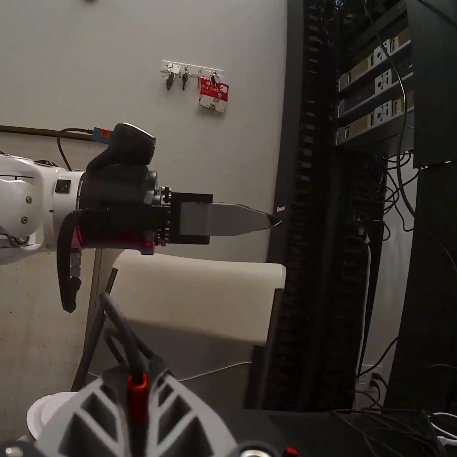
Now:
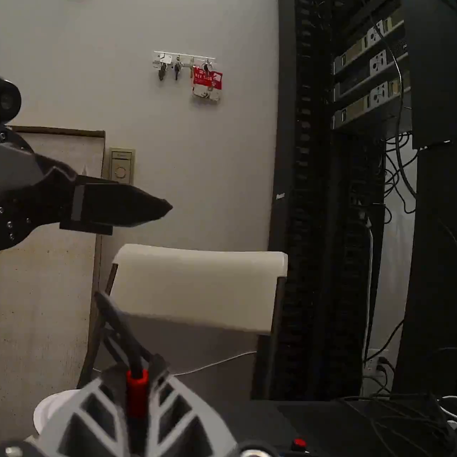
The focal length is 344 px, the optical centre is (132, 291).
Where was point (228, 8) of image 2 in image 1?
[237, 21]
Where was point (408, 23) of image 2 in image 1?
[415, 43]
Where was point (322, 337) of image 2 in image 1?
[317, 351]
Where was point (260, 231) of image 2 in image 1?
[259, 242]
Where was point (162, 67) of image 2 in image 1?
[170, 76]
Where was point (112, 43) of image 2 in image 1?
[121, 51]
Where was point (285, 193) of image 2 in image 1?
[285, 207]
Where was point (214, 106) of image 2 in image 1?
[219, 118]
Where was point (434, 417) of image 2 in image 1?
[425, 432]
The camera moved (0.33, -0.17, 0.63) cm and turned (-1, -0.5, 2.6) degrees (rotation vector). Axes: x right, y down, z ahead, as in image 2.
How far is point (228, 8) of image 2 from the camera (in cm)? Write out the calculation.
In image 1: (237, 21)
Lens distortion: too large to triangulate
Depth ≈ 108.8 cm
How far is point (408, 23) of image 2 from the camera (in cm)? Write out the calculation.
In image 1: (415, 43)
Lens distortion: too large to triangulate
Depth ≈ 48.2 cm
